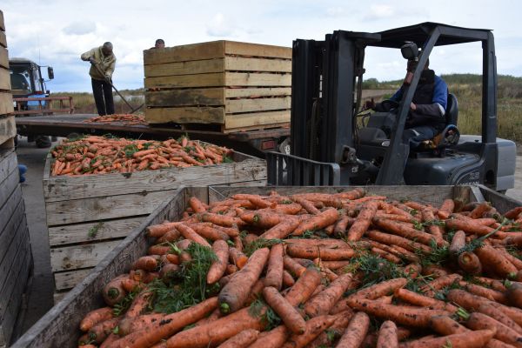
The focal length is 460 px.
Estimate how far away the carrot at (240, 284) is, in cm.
220.3
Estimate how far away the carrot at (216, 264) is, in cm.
246.0
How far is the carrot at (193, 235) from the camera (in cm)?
298.8
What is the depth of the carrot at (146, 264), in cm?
267.0
